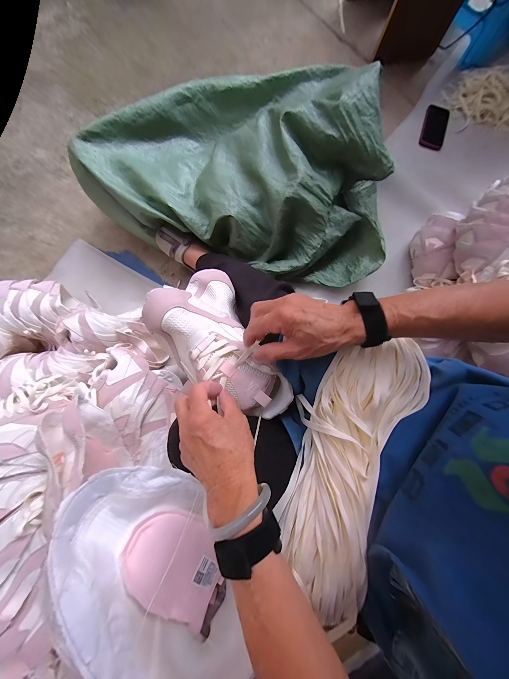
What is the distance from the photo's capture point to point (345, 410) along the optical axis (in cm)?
31.1

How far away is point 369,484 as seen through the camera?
29.1 centimetres

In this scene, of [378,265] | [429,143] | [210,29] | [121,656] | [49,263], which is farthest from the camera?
[210,29]

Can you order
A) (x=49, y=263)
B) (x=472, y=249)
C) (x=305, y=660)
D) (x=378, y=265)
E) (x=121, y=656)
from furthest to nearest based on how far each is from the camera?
(x=49, y=263) > (x=378, y=265) > (x=472, y=249) > (x=121, y=656) > (x=305, y=660)

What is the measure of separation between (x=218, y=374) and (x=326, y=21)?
1613mm

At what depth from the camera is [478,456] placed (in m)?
0.208

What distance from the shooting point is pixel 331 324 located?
25.2 cm

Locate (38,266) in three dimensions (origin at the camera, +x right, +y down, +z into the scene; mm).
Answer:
(-681, -232, 759)

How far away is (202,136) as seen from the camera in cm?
69.3

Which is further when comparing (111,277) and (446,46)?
(446,46)

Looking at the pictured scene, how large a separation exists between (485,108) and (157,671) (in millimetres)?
1640

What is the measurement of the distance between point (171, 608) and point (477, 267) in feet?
2.660

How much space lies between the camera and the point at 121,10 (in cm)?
98.2

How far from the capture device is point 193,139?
68.6cm

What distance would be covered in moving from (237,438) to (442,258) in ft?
2.548

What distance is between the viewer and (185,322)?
12.20 inches

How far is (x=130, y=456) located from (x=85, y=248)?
25.57 inches

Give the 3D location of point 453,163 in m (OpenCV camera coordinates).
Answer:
(0.728, -0.644, 0.880)

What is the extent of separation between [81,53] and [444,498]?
171.2 cm

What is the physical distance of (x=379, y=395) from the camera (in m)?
0.294

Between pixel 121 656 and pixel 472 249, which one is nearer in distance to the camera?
pixel 121 656

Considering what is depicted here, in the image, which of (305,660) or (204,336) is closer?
(305,660)

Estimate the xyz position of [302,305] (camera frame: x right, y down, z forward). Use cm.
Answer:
(5.2, -3.6, 26.1)
